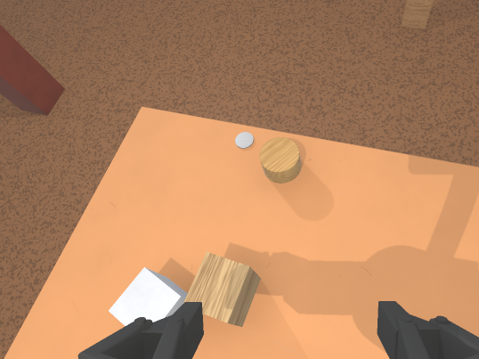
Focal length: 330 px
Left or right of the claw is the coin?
left
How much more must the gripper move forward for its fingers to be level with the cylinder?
17.1 centimeters
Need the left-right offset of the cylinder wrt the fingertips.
left 0.8 centimeters
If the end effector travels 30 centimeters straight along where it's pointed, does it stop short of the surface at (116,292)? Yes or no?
no
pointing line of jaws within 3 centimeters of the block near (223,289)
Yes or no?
no
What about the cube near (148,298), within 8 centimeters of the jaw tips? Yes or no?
no
